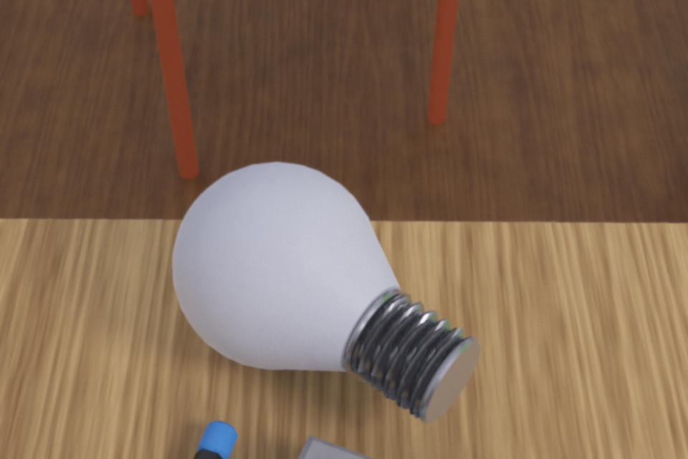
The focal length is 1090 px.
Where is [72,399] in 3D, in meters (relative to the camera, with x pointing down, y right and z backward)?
(0.047, -0.075, -0.301)

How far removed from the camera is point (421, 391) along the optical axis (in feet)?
0.870

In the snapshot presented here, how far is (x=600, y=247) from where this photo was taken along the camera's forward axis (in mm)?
336

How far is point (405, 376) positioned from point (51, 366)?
107 millimetres

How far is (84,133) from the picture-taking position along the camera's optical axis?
1616 millimetres

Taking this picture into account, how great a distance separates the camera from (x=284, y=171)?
284 millimetres

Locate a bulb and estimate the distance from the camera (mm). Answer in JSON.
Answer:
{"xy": [311, 289], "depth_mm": 269}

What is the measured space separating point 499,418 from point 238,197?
0.094 meters

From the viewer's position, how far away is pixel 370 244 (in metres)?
0.282

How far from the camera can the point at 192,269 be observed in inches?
10.88

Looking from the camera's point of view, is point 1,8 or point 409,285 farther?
point 1,8

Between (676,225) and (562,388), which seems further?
(676,225)

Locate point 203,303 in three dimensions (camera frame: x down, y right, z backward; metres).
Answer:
(0.019, -0.036, -0.276)

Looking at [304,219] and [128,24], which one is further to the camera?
[128,24]

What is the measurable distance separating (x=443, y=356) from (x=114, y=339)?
0.103m

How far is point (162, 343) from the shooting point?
1.027ft

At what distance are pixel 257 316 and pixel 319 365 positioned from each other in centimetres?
2.2

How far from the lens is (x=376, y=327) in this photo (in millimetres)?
271
